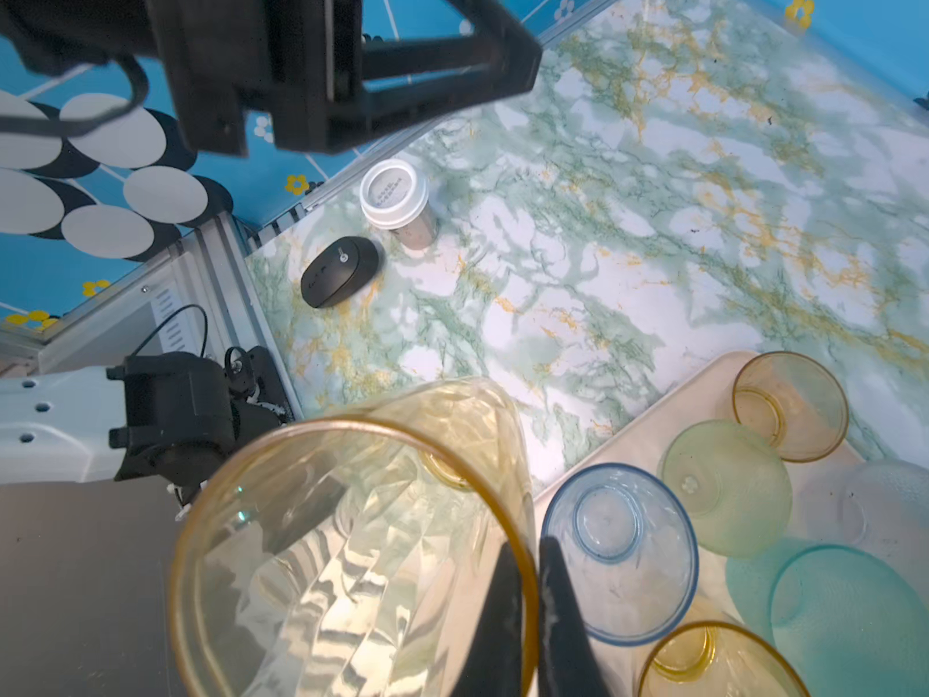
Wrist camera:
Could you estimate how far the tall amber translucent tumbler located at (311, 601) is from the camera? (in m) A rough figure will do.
0.12
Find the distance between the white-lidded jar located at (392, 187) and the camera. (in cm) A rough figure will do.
41
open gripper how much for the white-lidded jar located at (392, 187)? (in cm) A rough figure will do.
6
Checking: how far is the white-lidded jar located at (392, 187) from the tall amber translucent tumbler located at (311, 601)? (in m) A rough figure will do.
0.38
